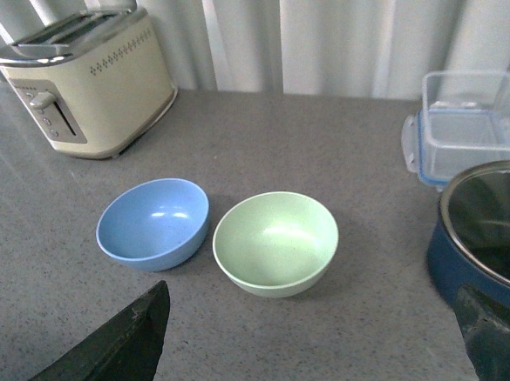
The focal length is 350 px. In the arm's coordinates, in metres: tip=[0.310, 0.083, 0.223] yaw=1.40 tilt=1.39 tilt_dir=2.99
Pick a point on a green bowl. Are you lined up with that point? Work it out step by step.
Green bowl: pixel (276, 239)
Spot straight below the gripper: below the picture
Gap right in the picture ≈ -0.030 m
Gap up in the picture ≈ 0.241 m
Picture right, in the arm's axes = (cos(yaw), sin(yaw)) = (cos(1.40), sin(1.40)) = (0.170, 0.985)
Picture up, in the arm's axes = (-sin(yaw), cos(yaw)) = (-0.985, 0.170)
Move = gap right × picture right + gap up × picture up = -0.030 × (0.170, 0.985) + 0.241 × (-0.985, 0.170) = (-0.242, 0.011) m
Target = tip + move = (0.310, 0.083) + (-0.242, 0.011) = (0.068, 0.094) m
Distance to move = √((-0.242)² + 0.011²) = 0.242 m
Lined up (within 0.02 m)? 0.242 ≥ 0.02, so no
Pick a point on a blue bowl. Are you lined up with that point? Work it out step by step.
Blue bowl: pixel (152, 228)
Spot straight below the gripper: below the picture
Gap right in the picture ≈ -0.193 m
Gap up in the picture ≈ 0.269 m
Picture right, in the arm's axes = (cos(yaw), sin(yaw)) = (cos(1.40), sin(1.40)) = (0.170, 0.985)
Picture up, in the arm's axes = (-sin(yaw), cos(yaw)) = (-0.985, 0.170)
Move = gap right × picture right + gap up × picture up = -0.193 × (0.170, 0.985) + 0.269 × (-0.985, 0.170) = (-0.298, -0.144) m
Target = tip + move = (0.310, 0.083) + (-0.298, -0.144) = (0.012, -0.061) m
Distance to move = √((-0.298)² + (-0.144)²) = 0.331 m
Lined up (within 0.02 m)? 0.331 ≥ 0.02, so no
